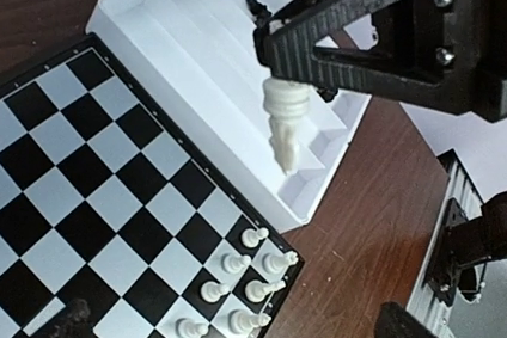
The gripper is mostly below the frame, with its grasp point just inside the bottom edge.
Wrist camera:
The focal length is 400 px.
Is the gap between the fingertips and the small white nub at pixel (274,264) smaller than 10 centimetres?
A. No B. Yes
A. No
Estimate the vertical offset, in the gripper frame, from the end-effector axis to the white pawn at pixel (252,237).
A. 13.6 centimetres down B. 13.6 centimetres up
A. 13.6 centimetres down
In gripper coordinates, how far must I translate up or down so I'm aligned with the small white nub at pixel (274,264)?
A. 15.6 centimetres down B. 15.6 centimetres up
A. 15.6 centimetres down
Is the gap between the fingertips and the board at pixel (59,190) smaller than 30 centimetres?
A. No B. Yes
B. Yes
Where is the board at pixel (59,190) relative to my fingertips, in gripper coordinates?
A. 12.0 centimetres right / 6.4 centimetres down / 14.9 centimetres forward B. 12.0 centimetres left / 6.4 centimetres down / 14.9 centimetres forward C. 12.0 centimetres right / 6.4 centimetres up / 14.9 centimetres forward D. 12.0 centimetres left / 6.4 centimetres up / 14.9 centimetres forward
B. 12.0 centimetres left / 6.4 centimetres down / 14.9 centimetres forward
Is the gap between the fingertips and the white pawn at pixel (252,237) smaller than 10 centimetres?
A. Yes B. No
B. No
